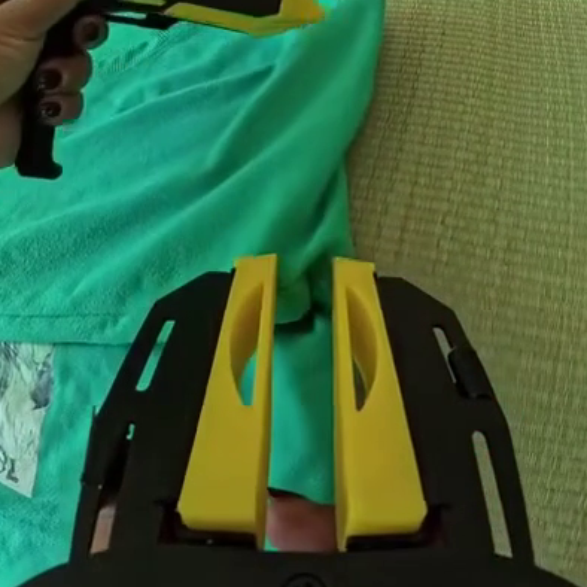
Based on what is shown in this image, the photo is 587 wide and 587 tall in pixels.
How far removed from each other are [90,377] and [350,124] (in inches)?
7.68

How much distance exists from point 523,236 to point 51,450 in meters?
0.266

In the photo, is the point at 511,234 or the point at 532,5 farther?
the point at 532,5

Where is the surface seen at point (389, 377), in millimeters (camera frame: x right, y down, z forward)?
(19, 17, 82)

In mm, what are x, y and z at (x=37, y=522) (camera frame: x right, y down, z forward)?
(-138, 124, 183)

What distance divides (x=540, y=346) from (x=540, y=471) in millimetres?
54

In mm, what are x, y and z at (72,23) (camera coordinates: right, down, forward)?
(-92, -109, 136)

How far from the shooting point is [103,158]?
0.842ft

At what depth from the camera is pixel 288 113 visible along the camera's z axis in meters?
0.228

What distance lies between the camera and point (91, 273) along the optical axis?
228 mm

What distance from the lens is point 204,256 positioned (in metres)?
0.212

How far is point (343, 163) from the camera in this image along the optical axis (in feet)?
0.700

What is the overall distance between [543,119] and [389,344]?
0.632 feet

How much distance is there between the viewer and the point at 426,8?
24.1 centimetres

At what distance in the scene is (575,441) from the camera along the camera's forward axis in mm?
146

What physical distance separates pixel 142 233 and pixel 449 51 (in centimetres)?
21.9

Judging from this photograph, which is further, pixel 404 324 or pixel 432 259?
pixel 432 259

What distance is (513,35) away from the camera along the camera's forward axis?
0.719 ft

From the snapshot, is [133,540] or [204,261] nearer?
[133,540]

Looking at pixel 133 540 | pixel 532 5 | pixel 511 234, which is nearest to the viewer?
pixel 133 540

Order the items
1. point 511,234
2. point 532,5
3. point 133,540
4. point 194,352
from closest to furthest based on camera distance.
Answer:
1. point 133,540
2. point 194,352
3. point 511,234
4. point 532,5

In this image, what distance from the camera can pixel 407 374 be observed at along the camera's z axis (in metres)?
0.083

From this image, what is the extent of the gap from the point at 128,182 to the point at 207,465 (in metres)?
0.220
